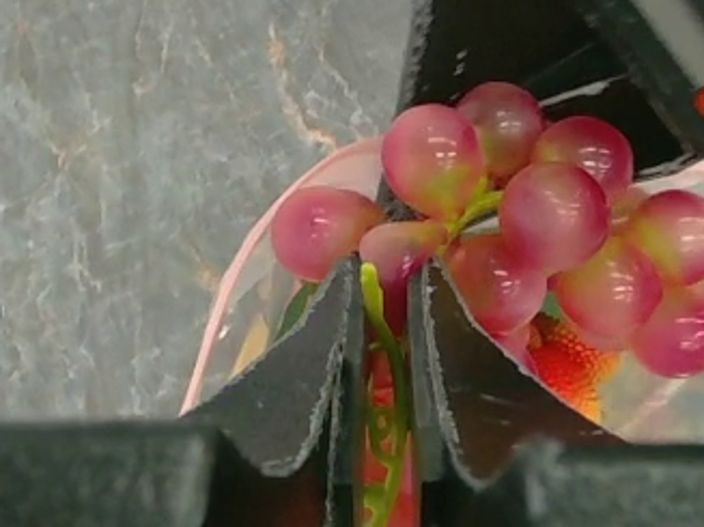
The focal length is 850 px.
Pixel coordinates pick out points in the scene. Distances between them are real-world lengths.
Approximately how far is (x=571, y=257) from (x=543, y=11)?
4.9 centimetres

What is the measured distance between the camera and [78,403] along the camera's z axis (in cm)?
51.3

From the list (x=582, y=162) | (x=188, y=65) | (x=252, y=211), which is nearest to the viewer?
(x=582, y=162)

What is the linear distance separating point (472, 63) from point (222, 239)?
0.376 m

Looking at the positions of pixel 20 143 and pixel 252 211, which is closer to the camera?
pixel 252 211

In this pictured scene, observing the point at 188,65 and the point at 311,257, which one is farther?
the point at 188,65

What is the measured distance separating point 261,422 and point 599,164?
9.3cm

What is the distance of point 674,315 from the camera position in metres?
0.158

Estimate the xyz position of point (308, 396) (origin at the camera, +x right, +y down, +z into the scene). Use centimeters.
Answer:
(-0.4, 1.3, 8.8)

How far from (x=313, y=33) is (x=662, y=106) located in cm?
45.1

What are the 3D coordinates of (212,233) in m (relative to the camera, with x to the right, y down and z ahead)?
(-0.086, -0.020, 0.532)

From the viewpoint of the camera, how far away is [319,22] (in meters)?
0.568

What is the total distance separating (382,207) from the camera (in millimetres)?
166

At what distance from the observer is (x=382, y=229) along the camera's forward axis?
0.489 ft

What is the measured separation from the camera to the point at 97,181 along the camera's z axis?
1.855 ft

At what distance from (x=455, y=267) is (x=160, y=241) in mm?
416

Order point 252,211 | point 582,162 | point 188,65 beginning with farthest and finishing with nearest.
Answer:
point 188,65 → point 252,211 → point 582,162

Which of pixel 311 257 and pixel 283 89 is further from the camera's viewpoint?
pixel 283 89

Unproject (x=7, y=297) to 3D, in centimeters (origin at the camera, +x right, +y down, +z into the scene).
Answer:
(-21.8, 2.0, 55.1)

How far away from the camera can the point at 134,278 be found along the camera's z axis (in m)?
0.533

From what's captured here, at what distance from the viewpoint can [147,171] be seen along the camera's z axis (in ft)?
1.833

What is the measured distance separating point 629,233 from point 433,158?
0.041m

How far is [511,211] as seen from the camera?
0.142 meters
